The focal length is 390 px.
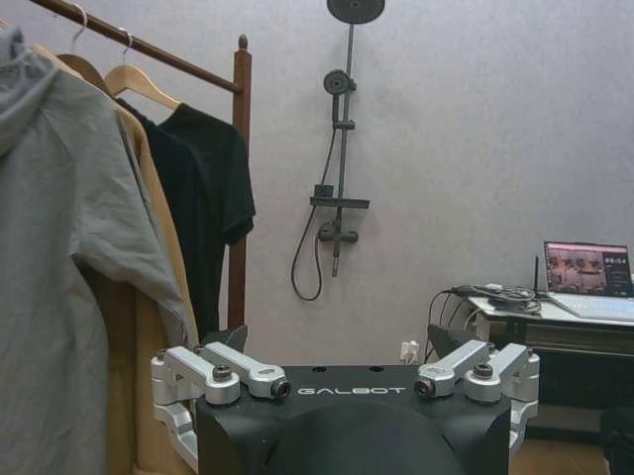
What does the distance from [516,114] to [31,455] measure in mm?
2038

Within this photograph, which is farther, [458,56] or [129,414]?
[458,56]

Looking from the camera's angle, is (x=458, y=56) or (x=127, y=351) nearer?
(x=127, y=351)

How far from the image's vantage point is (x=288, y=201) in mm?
1935

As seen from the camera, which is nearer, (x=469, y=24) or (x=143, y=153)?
(x=143, y=153)

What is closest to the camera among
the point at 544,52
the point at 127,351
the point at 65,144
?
the point at 65,144

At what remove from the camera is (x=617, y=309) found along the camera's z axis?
4.814ft

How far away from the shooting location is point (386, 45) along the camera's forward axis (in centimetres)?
183.3

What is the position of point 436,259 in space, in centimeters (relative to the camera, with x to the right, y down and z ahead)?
(57.2, 8.6, 189.6)

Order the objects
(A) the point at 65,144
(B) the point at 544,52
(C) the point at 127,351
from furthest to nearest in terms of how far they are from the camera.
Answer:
(B) the point at 544,52
(C) the point at 127,351
(A) the point at 65,144

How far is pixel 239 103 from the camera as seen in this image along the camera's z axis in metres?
1.054

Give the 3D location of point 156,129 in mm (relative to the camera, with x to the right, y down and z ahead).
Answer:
(-301, -210, 719)

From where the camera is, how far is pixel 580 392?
1.464 meters

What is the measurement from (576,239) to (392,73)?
1.172m

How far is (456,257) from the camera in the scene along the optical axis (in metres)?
1.886

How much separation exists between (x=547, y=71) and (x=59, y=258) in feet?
6.722

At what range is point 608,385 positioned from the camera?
140.4 cm

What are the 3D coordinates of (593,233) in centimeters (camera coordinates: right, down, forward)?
(129.6, -4.3, 182.1)

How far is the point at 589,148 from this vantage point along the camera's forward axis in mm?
1792

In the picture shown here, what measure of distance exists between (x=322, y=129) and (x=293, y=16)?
55.5 centimetres

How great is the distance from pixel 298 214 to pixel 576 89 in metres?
1.409

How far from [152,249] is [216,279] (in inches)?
10.65

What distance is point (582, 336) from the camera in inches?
54.64
